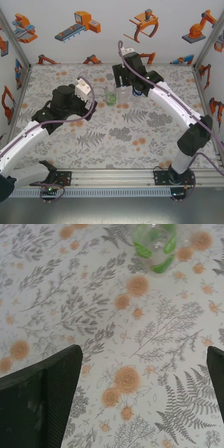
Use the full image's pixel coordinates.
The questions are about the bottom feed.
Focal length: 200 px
### How far forward, along the gripper's axis, is the green-tinted bottle at (154, 240) from the tips of the jaws?
[a] 19 cm [b] 28 cm [c] 13 cm [d] 41 cm
[a]

### Sighting down the gripper, is the green-tinted bottle at (154, 240) within 1 cm of that line?
[a] Yes [b] No
[b]

